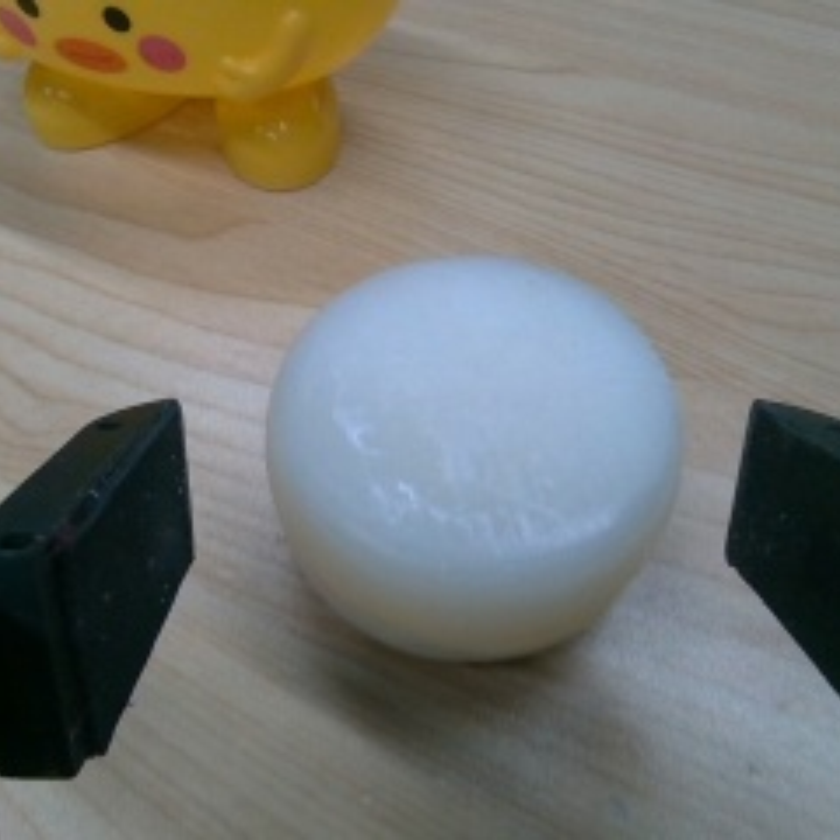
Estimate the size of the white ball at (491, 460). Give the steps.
Real size ≈ 6.1 cm
Endpoints: (267, 460), (677, 460)
Apparent size = 677 - 267 = 410 px
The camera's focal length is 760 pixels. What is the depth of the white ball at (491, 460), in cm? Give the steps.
Distance = focal length * real size / apparent size = 760 * 6.1 / 410 = 11.3 cm
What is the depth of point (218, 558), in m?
0.141
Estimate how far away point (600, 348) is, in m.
0.119
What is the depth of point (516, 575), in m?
0.104
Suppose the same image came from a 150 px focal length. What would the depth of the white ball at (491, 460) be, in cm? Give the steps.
Distance = focal length * real size / apparent size = 150 * 6.1 / 410 = 2.2 cm
